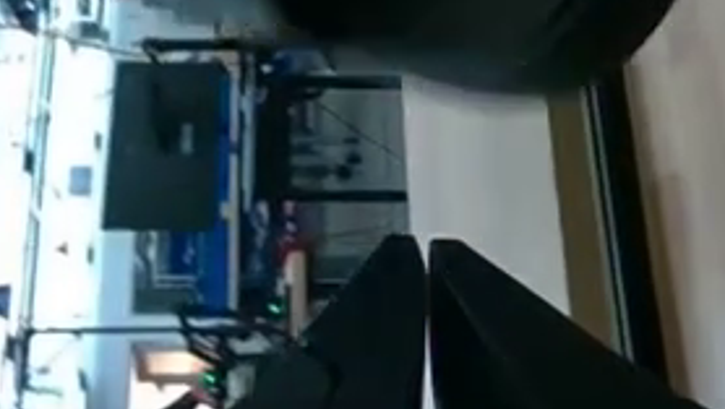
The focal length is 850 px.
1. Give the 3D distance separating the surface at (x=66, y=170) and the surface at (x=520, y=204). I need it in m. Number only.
4.650
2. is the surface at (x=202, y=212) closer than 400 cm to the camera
yes
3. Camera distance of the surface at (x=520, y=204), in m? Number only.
0.293
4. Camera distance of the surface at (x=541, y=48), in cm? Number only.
13.5
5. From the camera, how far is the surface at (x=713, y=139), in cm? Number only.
43.6
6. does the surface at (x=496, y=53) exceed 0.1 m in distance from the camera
yes
